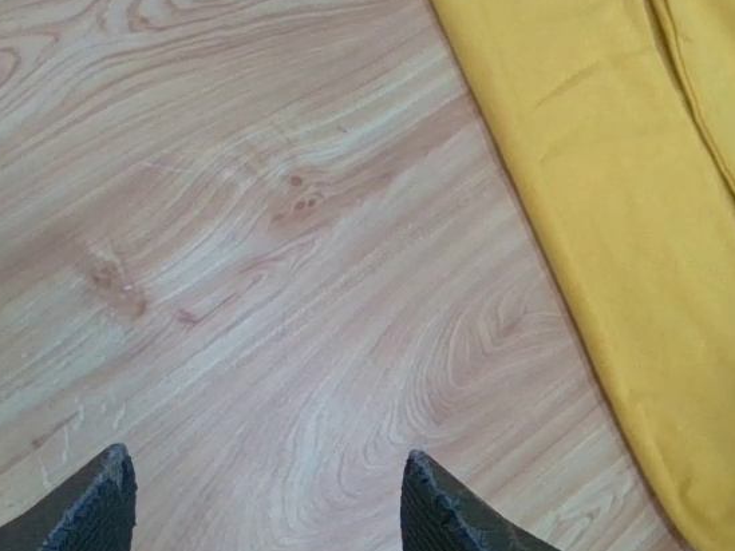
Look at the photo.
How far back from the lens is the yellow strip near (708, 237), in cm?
Depth: 46.4 centimeters.

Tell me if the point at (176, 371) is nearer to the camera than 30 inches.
Yes

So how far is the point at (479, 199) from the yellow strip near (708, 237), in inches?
They're about 5.1 inches apart.

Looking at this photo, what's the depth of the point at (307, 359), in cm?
Roughly 36.2 centimeters from the viewpoint.

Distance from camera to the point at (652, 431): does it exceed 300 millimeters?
Yes

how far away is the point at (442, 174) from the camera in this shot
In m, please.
Somewhere near 0.411 meters.

